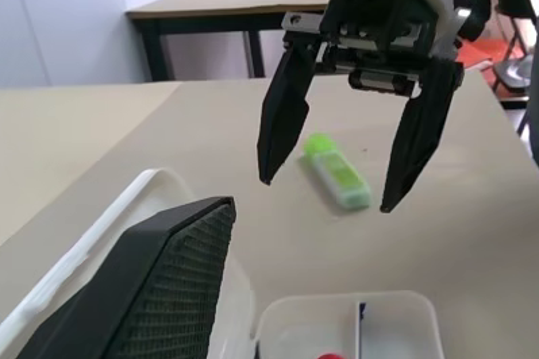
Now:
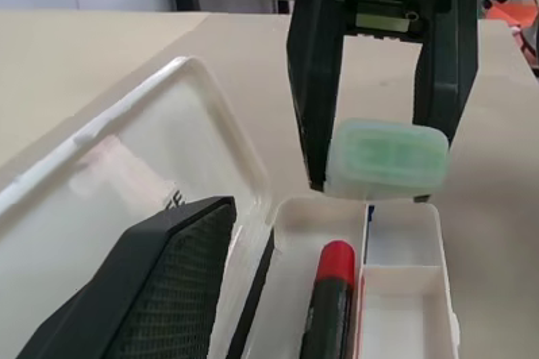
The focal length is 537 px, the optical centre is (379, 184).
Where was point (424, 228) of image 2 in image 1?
[421, 329]
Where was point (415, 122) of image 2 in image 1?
moved
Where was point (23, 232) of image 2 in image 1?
out of view
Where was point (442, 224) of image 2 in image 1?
[438, 321]
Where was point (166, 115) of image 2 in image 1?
hidden
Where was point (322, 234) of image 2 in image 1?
[312, 342]
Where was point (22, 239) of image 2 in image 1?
out of view
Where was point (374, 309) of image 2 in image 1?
out of view
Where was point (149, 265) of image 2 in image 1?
on the gripper
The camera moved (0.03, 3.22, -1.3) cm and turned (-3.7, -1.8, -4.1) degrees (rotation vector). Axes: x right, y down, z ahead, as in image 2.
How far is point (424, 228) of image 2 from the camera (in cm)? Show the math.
In image 1: (421, 329)
Lens distortion: small
Corrected for the turn = (421, 329) rotated by (3.7, 1.8, 4.1) degrees = (428, 296)
Parallax in y = 296 - 228 = 68 px
Pixels from centre = 296 - 184 = 112 px
Depth = (focal length · move down - pixels from centre · move ahead) / parallax = (537 · 3.22 - 112 · (-1.3)) / 68 = (1729.14 - (-145.6)) / 68 = 1874.74 / 68 = 27.6 cm
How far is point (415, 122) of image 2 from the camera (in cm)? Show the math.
In image 1: it moved, so can't triangulate
Estimated depth ≈ 17.8 cm
